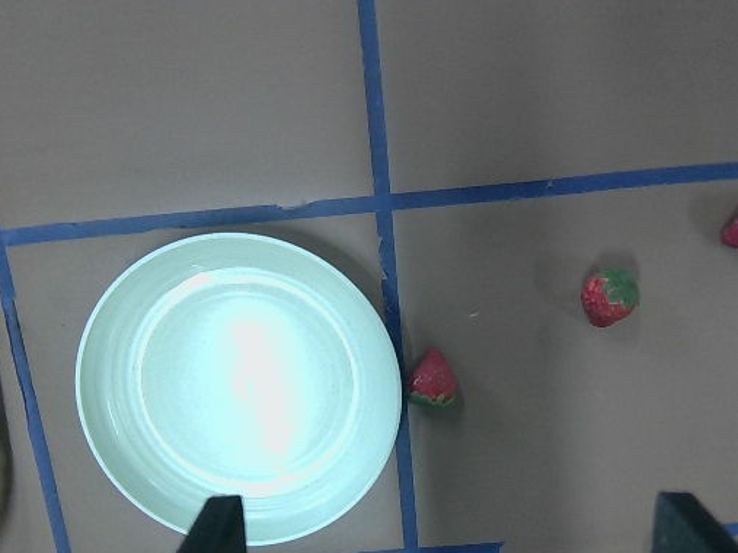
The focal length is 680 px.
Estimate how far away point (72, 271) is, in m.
0.42
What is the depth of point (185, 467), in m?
0.44
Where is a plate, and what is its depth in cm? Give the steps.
Position in the image: (236, 364)
Opposite edges: (77, 357), (399, 416)
Apparent size = sqrt((399 - 77)**2 + (416 - 357)**2) = 327 px
Real size ~ 19.7 cm
Distance = focal length * real size / apparent size = 680 * 19.7 / 327 = 41.0 cm
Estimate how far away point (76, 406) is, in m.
0.44
